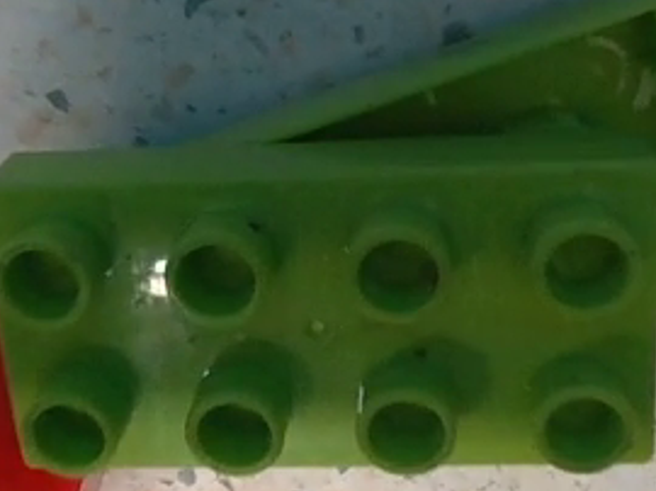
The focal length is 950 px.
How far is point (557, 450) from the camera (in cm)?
8.8
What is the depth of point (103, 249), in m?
0.09
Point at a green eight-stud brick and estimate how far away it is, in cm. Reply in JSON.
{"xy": [326, 339], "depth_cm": 9.1}
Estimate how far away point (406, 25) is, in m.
0.10
